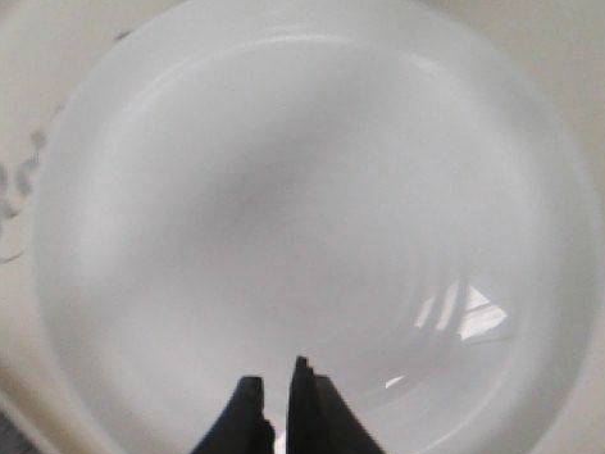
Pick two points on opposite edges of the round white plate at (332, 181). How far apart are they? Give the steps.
Real span ≈ 18.6 cm
Opposite edges: (33, 219), (600, 267)
Span in pixels = √((600 - 33)² + (267 - 219)²) = 569 px
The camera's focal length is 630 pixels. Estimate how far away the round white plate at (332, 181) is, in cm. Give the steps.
Depth = focal length · real span / span in pixels = 630 · 18.6 / 569 = 20.6 cm
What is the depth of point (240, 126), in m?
0.220
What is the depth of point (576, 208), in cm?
20.5
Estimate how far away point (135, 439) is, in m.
0.225
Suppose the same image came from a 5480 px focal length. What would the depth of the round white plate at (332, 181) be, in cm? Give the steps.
Depth = focal length · real span / span in pixels = 5480 · 18.6 / 569 = 179.1 cm
